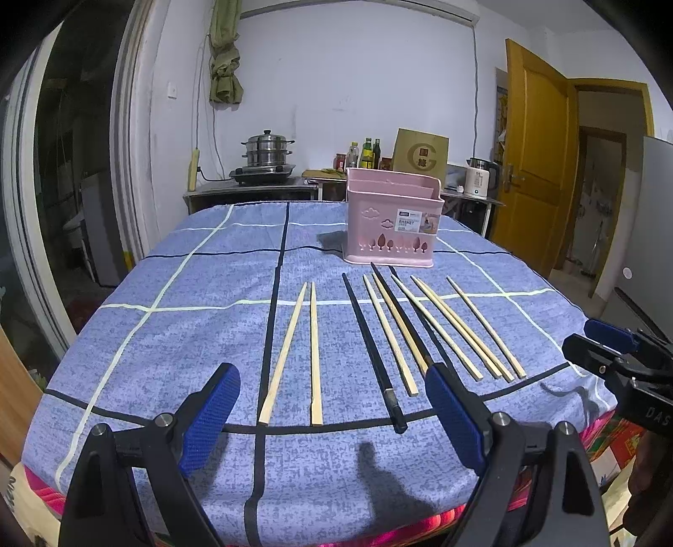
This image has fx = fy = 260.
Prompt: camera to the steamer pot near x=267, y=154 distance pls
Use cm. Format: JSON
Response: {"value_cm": 125.3}

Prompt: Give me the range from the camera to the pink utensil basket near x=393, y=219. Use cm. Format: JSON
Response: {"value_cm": 35.8}

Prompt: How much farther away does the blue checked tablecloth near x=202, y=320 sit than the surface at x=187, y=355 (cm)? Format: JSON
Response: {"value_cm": 4.6}

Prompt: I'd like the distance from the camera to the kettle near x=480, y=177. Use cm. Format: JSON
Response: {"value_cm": 118.5}

